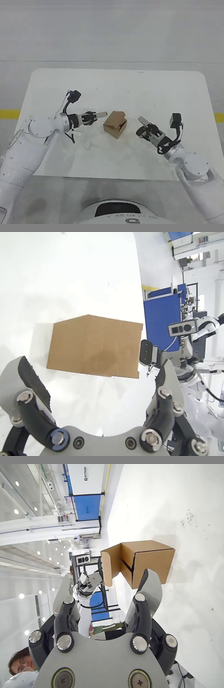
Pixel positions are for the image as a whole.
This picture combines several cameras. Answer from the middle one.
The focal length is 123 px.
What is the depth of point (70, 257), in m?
0.23
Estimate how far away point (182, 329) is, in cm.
30.9
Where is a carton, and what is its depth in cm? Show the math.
Position in the image: (95, 346)
Edge pixels: (92, 374), (99, 317)
Size in the image = sqrt((99 - 92)^2 + (374 - 317)^2) = 57 px
True size ≈ 7.7 cm
Distance = focal length * true size / size in the image = 123 * 7.7 / 57 = 16.6 cm
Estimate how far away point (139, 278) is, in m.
0.54
